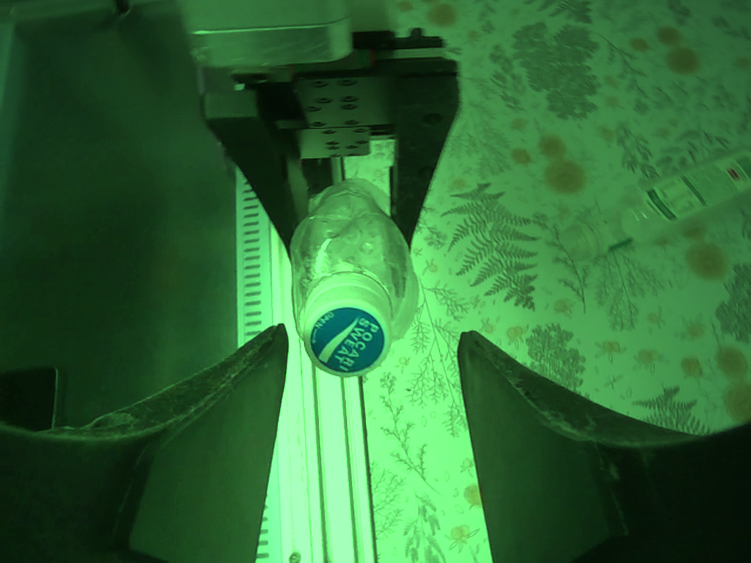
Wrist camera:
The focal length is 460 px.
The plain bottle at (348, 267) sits 4 cm from the gripper's fingertips.
